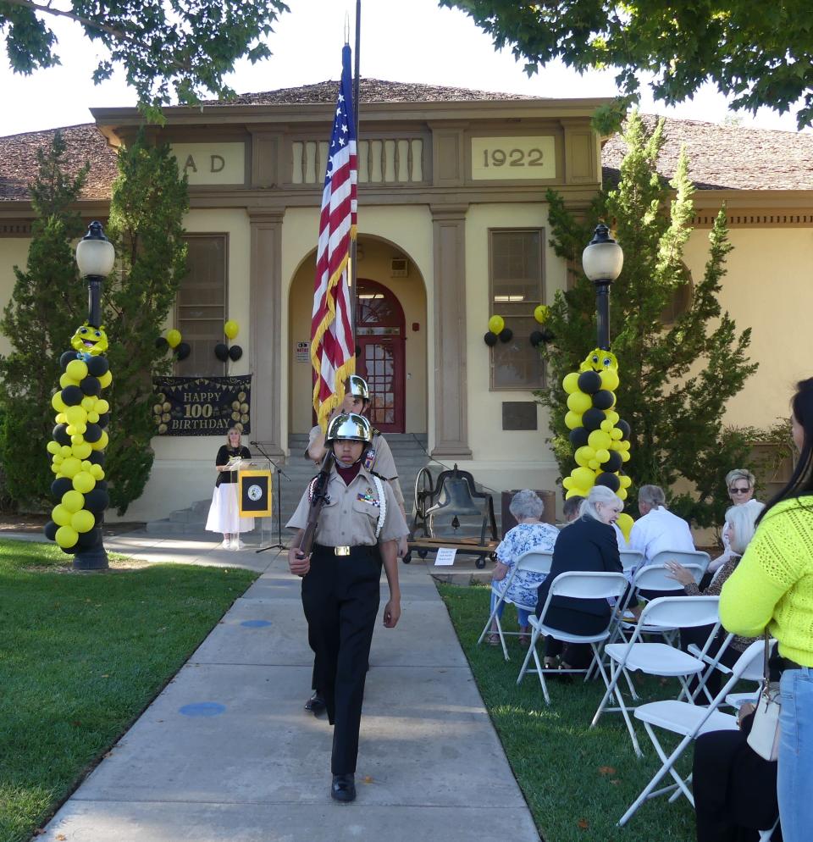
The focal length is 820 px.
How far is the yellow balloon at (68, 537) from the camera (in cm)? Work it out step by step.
Opposite edges: (66, 525), (66, 549)
Real size: about 28.5 cm
Apparent size = 549 - 525 = 24 px
Depth = focal length * real size / apparent size = 820 * 28.5 / 24 = 973.8 cm
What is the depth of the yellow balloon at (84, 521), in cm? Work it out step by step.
Opposite edges: (70, 521), (95, 521)
Real size: about 28.8 cm
Apparent size = 95 - 70 = 25 px
Depth = focal length * real size / apparent size = 820 * 28.8 / 25 = 944.6 cm
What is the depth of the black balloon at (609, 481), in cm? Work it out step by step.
Opposite edges: (595, 482), (619, 482)
Real size: about 27.5 cm
Apparent size = 619 - 595 = 24 px
Depth = focal length * real size / apparent size = 820 * 27.5 / 24 = 939.6 cm
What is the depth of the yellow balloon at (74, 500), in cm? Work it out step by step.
Opposite edges: (73, 489), (73, 513)
Real size: about 27.7 cm
Apparent size = 513 - 489 = 24 px
Depth = focal length * real size / apparent size = 820 * 27.7 / 24 = 946.4 cm
